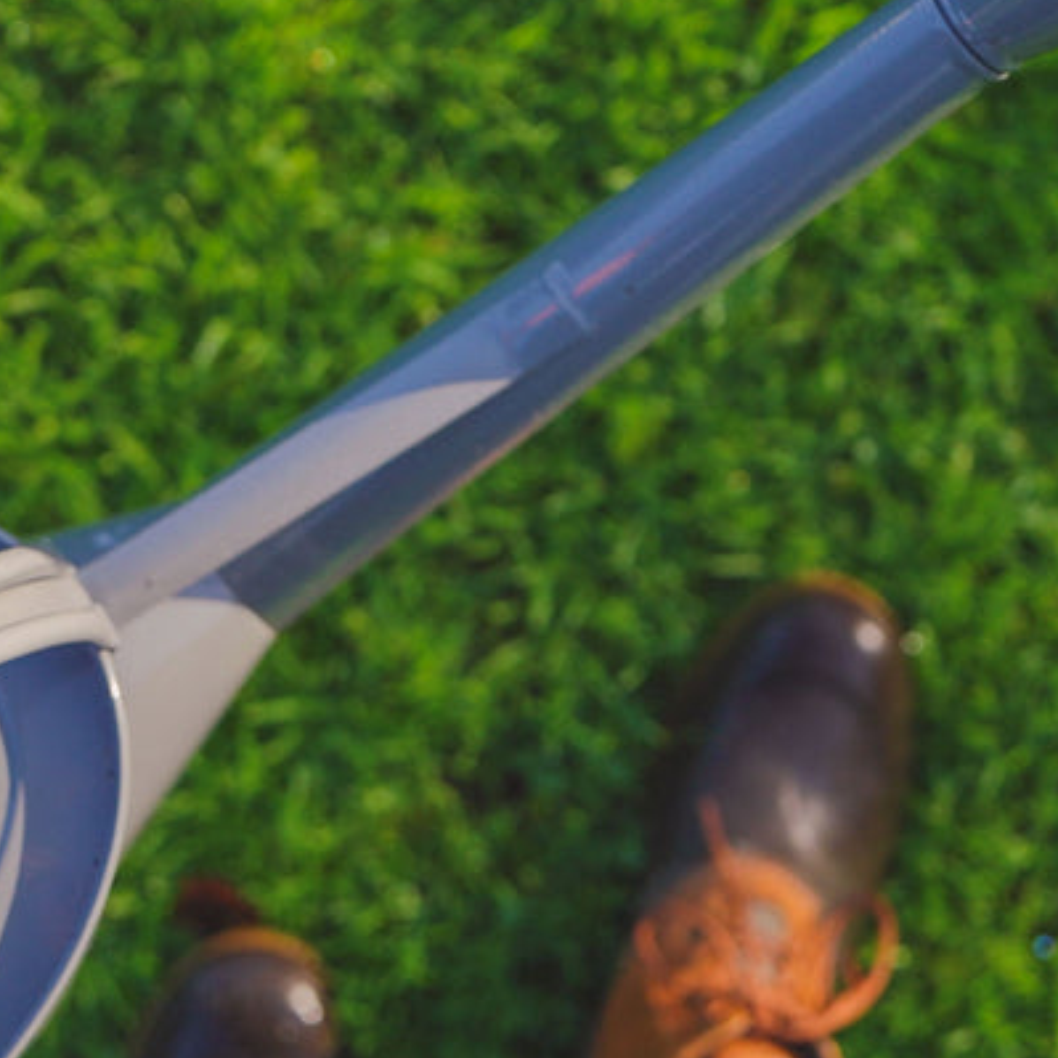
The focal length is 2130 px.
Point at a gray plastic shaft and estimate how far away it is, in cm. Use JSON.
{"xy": [547, 324], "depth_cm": 61.2}
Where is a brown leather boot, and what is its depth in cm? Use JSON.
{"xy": [767, 860], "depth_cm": 90.3}
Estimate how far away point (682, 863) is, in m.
0.91
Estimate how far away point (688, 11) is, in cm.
93.3
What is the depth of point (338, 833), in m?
0.91
